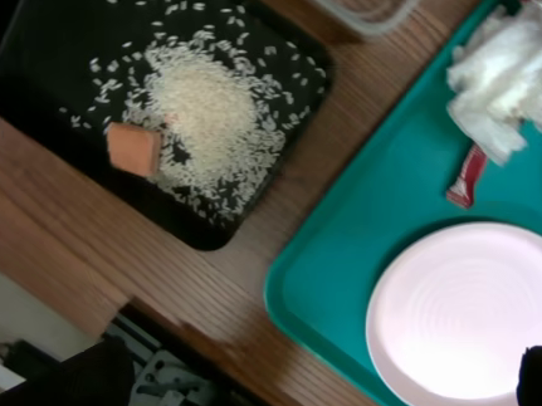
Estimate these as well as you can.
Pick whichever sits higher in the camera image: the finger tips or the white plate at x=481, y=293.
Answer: the white plate at x=481, y=293
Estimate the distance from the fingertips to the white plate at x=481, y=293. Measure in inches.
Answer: 11.6 inches
